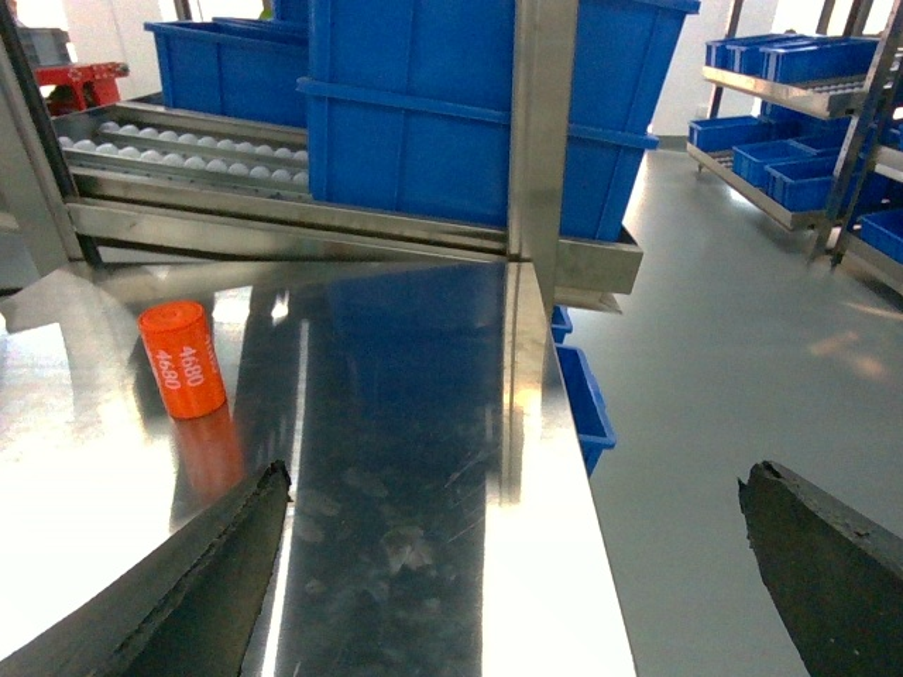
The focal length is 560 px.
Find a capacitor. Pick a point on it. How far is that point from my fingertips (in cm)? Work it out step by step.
Where the fingertips would meet: pixel (511, 477), depth: about 10.1 cm
Capacitor: pixel (181, 360), depth: about 42.0 cm
Ahead = object depth - fingertip depth = 42.0 - 10.1 = 31.9 cm
Right of the fingertips: about -21.9 cm
Down from the fingertips: about -1.5 cm
Distance = sqrt(ahead^2 + right^2 + down^2) = sqrt(31.9^2 + (-21.9)^2 + (-1.5)^2) = 38.7 cm
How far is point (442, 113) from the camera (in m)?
0.73
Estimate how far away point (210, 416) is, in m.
0.46
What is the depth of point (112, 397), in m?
0.48
